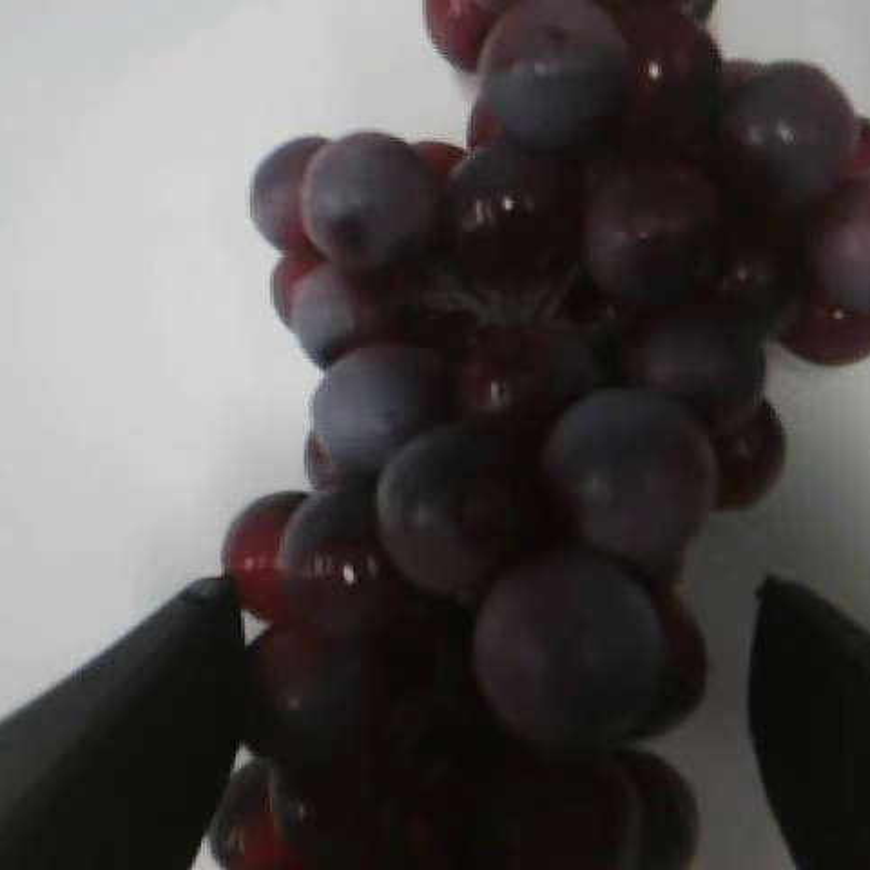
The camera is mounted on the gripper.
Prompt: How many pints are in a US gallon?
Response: There are 8 pints in a US gallon.

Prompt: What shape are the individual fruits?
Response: Round, nearly spherical.

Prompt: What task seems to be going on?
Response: A gripper seems to be reaching to pick up a bunch of grapes.

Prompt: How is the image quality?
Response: Dim and somewhat blurry.

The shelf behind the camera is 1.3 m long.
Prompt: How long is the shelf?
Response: The shelf is 1.3 m long.

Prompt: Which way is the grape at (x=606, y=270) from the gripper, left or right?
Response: right

